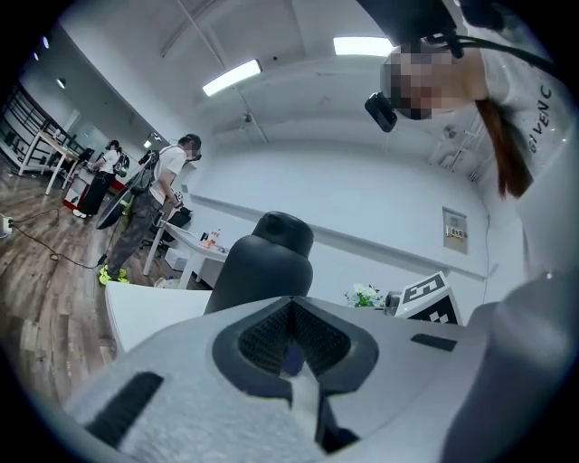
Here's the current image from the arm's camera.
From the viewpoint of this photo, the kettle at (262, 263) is 6.1 in away.
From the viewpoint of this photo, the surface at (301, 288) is 6.8 in away.
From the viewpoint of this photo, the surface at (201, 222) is 101.8 in away.
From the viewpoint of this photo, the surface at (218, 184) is 105.7 in away.
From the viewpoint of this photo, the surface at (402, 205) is 57.2 in away.
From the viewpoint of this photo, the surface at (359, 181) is 68.4 in away.
